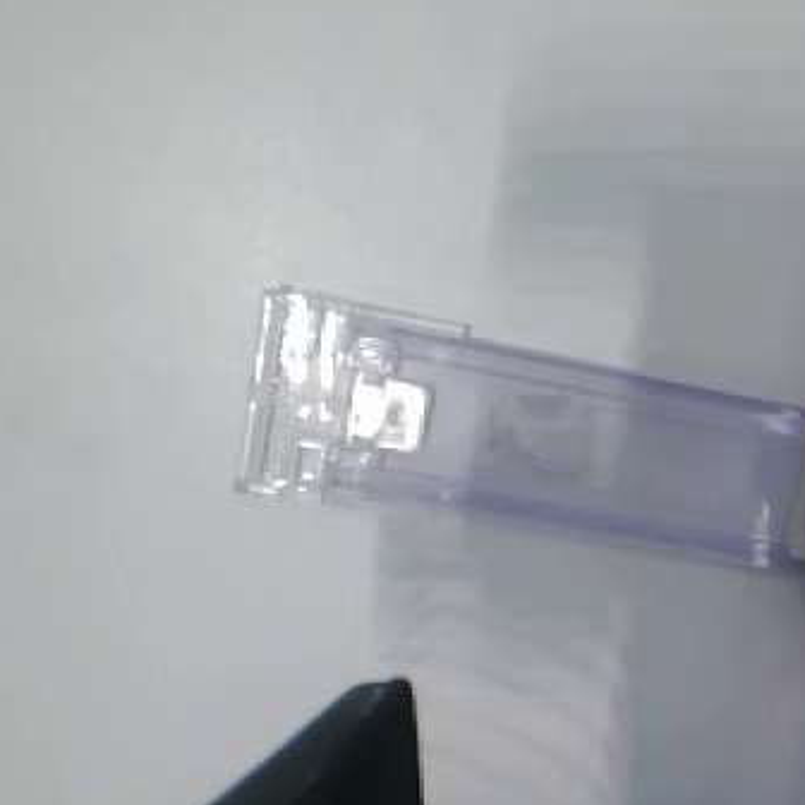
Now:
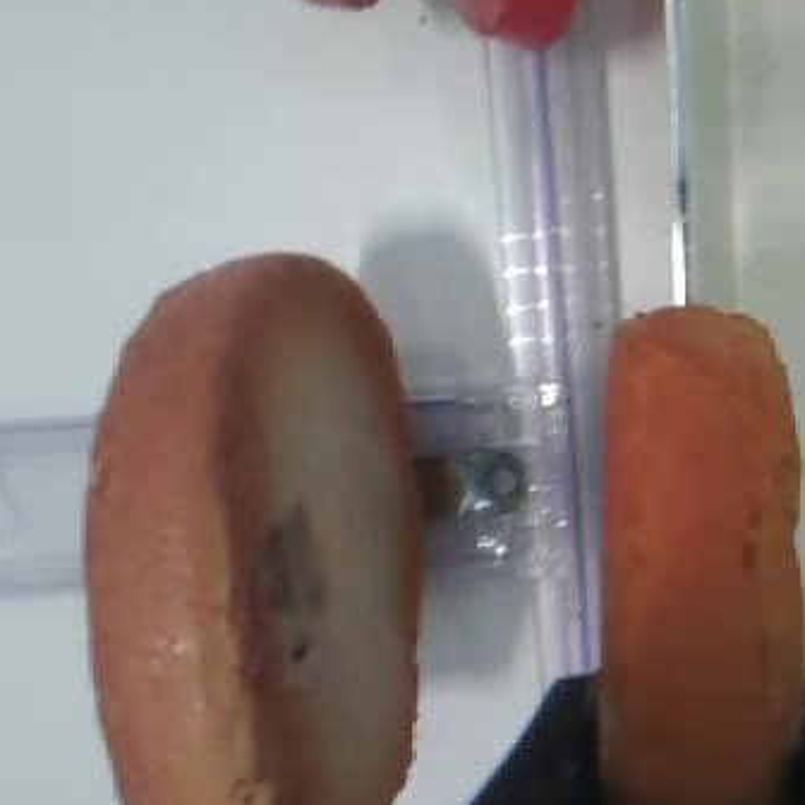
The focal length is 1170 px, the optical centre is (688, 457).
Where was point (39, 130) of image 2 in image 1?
[741, 110]
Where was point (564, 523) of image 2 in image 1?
out of view
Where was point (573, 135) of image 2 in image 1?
out of view
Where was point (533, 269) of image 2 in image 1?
out of view
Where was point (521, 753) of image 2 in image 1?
on the gripper
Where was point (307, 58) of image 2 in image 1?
out of view
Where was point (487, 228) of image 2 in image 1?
out of view
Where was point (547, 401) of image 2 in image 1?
out of view
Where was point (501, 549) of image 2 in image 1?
out of view
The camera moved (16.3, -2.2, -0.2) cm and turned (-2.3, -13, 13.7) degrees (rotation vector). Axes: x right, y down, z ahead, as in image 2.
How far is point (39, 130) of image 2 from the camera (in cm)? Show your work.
Match in image 1: (741, 110)
Lens distortion: too large to triangulate
Depth by eye ≈ 21.9 cm
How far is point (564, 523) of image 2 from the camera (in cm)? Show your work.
Match in image 1: out of view, so can't triangulate
Depth by eye ≈ 23.1 cm
